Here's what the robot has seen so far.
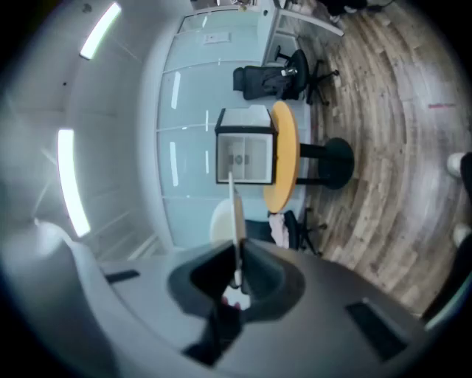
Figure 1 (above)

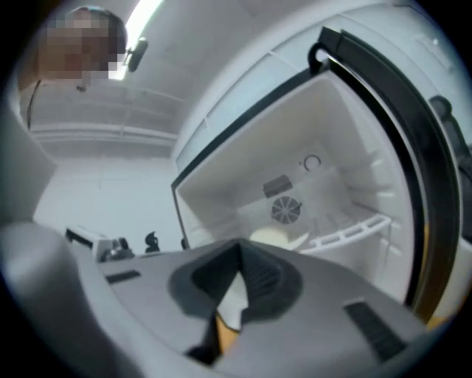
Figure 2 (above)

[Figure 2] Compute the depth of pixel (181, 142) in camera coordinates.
1.7 meters or so.

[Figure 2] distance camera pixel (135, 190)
I'd estimate 1.4 meters.

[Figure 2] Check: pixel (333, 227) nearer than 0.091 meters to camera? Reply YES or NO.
NO

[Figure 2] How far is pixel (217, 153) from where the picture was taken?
Around 0.2 meters.

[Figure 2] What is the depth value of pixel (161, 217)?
Estimated at 1.5 meters.

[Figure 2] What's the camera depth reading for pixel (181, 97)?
The camera is 1.6 meters from pixel (181, 97).

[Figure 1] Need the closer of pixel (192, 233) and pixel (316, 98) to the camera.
That's pixel (316, 98).

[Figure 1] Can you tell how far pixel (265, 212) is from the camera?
Maybe 1.6 meters.

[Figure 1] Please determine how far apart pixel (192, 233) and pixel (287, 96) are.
Roughly 2.5 meters.

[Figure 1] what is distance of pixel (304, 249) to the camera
I'd say 1.4 meters.

